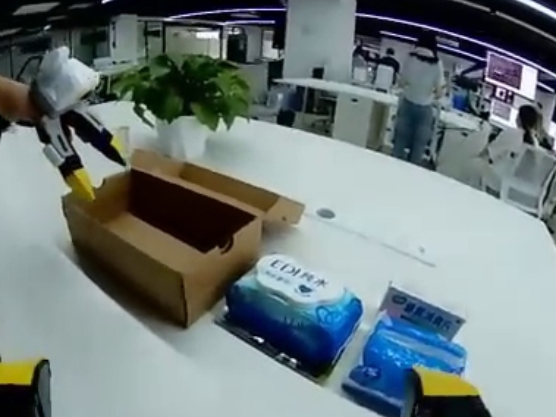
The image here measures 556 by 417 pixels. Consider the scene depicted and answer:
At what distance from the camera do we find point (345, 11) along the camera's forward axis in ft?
15.762

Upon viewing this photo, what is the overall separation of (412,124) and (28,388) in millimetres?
2973

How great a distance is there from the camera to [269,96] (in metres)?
3.894

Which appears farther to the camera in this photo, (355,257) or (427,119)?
(427,119)

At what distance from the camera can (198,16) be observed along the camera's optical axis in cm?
533.5

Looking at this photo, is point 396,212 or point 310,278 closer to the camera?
point 310,278

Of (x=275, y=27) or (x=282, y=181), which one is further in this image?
(x=275, y=27)

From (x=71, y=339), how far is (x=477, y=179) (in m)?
2.954

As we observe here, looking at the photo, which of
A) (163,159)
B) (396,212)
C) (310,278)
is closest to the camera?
(310,278)

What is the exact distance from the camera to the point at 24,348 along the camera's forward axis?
0.250 metres

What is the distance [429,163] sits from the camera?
9.410 feet

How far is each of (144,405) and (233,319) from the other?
5.97 inches

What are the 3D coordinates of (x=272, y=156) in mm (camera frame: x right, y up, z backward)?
(-16, 157, -926)

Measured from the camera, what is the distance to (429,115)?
249.0cm

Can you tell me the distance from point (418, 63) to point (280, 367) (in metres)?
2.737

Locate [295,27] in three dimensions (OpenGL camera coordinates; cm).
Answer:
(44.6, 333.2, -501.9)

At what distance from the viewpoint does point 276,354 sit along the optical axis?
325mm

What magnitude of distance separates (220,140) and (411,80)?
2.168 metres

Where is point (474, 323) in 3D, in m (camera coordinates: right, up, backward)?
(0.318, -0.171, -0.393)

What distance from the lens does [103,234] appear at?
1.185 ft

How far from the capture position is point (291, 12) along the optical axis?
16.200 feet

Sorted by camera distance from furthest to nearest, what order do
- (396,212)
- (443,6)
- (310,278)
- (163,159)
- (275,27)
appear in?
(275,27) → (443,6) → (396,212) → (163,159) → (310,278)

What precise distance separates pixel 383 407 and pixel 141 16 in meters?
7.129
